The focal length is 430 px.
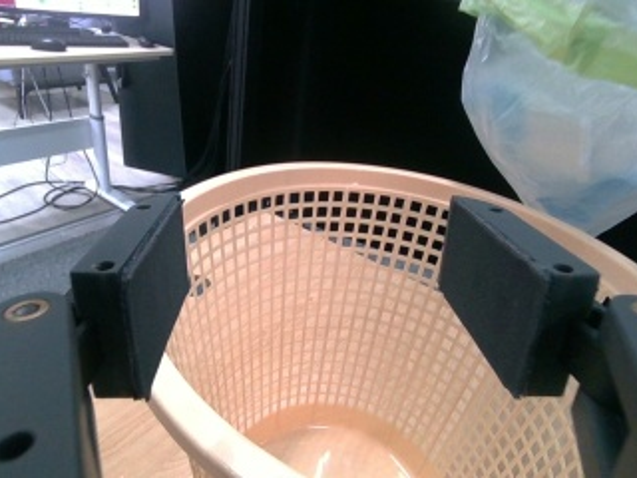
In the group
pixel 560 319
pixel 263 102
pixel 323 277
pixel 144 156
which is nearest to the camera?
pixel 560 319

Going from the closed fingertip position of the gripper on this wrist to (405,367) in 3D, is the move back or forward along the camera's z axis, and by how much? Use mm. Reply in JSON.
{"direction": "forward", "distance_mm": 265}

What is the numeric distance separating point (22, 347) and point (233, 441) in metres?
0.072

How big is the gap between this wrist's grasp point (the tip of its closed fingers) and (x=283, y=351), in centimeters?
28.2

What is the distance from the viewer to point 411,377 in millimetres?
371

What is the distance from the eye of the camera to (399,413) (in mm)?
383

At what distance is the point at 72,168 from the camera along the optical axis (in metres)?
2.354

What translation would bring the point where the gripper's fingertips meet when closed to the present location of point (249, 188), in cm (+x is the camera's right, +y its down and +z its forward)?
(-4.4, -3.0, 18.1)

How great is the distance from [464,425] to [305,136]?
1481mm

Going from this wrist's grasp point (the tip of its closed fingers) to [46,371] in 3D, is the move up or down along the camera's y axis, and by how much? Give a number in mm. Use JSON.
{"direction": "down", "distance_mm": 24}

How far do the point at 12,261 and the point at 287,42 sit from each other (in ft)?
4.350

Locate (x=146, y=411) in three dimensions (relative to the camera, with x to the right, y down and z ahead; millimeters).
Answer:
(-168, 167, 408)

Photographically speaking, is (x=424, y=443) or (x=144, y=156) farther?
(x=144, y=156)

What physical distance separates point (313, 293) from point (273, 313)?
38 mm

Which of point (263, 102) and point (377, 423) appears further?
point (263, 102)

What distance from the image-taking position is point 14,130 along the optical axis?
66.03 inches

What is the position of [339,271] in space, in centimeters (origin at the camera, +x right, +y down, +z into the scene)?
(1.7, 2.8, 36.5)

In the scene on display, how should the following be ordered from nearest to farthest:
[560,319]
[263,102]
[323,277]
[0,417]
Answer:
[0,417], [560,319], [323,277], [263,102]

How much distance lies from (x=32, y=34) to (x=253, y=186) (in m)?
1.619

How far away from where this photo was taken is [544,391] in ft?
0.290

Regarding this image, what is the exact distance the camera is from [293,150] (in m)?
1.743

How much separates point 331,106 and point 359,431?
133.9 centimetres

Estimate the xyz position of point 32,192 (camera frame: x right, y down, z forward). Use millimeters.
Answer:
(-1422, -233, 2052)

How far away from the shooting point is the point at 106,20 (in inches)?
68.12

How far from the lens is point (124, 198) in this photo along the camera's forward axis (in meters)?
2.090

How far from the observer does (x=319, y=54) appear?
4.984 ft

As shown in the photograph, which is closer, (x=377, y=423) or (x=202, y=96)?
(x=377, y=423)
